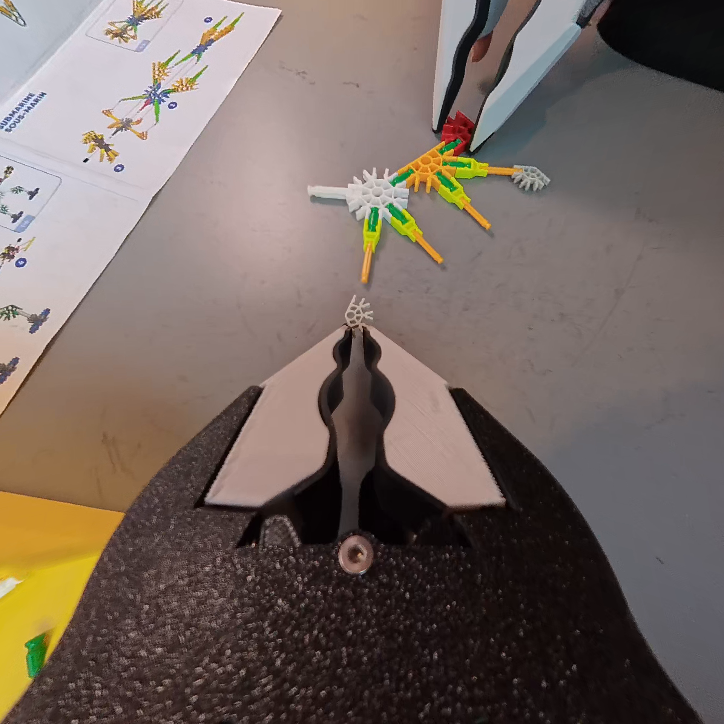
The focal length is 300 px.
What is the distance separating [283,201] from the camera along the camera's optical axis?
192mm

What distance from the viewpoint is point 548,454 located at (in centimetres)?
14.7

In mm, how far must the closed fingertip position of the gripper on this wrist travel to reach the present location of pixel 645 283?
160

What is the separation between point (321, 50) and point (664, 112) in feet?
0.785

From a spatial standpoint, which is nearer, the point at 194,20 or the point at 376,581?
the point at 376,581

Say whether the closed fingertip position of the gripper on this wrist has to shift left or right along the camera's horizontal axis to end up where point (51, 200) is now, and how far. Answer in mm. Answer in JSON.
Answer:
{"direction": "left", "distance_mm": 204}

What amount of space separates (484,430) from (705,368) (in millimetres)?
159

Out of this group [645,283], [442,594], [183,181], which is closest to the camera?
[442,594]

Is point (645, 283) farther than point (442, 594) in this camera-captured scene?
Yes

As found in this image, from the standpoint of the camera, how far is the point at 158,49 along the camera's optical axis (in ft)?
0.766

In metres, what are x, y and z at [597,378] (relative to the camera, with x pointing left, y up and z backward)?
(-0.120, -0.008, -0.155)

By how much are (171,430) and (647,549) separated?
231mm

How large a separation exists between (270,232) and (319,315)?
65 millimetres

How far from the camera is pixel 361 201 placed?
18.5 centimetres

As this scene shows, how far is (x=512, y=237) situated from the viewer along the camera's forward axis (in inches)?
7.05

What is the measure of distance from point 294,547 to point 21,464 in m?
0.190

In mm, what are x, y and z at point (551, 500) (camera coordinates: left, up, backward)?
(-40, -30, -65)

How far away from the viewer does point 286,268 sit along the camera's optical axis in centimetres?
18.0

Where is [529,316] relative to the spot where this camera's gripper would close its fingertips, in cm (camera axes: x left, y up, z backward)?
(-9.1, 1.0, -1.3)

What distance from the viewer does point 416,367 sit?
0.106 metres

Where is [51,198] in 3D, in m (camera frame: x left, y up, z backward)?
(0.204, 0.108, -0.199)

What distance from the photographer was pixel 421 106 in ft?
0.684

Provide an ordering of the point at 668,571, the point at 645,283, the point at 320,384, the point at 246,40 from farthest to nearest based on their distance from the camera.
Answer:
the point at 246,40 → the point at 645,283 → the point at 668,571 → the point at 320,384

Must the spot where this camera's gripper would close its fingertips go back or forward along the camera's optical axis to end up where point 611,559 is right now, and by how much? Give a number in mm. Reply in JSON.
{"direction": "back", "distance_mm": 19}

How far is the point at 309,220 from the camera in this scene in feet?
0.617

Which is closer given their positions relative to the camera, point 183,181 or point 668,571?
point 668,571

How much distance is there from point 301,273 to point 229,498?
0.140 meters
